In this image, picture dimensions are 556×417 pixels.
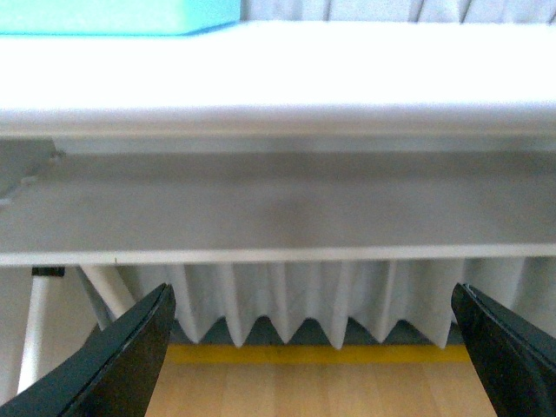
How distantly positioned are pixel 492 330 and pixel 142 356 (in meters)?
0.083

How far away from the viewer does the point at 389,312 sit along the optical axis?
0.835 meters

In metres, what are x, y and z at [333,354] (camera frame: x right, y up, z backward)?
(0.131, -0.332, -0.818)

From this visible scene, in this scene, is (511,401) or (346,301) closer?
(511,401)

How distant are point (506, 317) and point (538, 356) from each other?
1.2cm

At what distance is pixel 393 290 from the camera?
0.812 m

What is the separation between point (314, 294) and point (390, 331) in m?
0.214

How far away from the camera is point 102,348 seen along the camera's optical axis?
0.072 meters

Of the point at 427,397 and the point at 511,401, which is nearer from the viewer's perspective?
the point at 511,401

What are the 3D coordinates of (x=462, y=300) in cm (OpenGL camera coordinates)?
(5.1, -2.4, -9.5)

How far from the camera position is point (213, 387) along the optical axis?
78.2cm

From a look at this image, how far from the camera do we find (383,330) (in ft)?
2.682

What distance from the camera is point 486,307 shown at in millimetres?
86

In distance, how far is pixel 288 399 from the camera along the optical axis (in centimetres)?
75.9

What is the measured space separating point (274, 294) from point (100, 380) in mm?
749

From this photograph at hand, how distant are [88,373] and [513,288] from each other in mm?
908

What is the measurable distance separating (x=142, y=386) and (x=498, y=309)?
0.088 metres

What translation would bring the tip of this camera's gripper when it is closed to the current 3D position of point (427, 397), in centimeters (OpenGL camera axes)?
(32.0, -38.2, -65.1)

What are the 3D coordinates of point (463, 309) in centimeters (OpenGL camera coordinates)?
(5.1, -2.6, -9.5)

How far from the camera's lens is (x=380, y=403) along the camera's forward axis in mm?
746

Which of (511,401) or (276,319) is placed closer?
(511,401)

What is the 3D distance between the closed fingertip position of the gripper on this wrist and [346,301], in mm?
724

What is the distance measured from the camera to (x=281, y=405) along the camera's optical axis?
750 millimetres

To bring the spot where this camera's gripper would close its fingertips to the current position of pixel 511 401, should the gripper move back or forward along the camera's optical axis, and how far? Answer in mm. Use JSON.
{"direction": "back", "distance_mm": 24}
